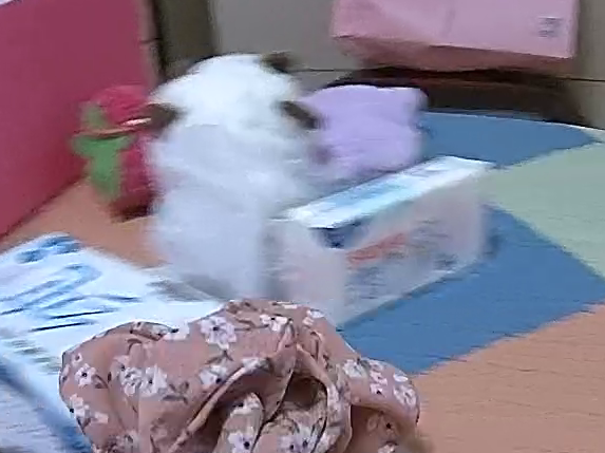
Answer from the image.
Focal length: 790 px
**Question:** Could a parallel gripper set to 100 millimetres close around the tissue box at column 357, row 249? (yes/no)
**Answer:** yes

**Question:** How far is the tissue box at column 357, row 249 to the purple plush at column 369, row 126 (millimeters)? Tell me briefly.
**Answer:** That's roughly 124 millimetres.

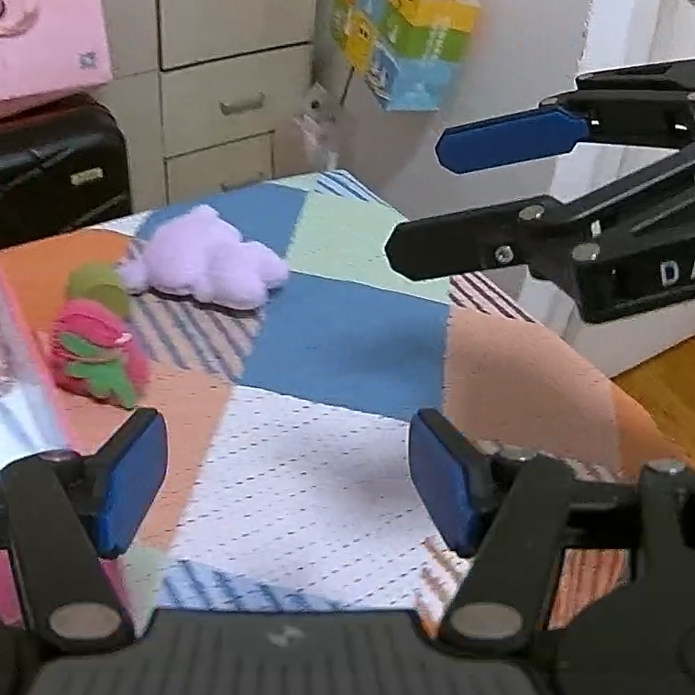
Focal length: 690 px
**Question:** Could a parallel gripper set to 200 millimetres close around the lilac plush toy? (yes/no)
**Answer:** yes

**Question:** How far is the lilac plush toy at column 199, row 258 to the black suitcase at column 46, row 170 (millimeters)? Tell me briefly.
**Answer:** That's roughly 589 millimetres.

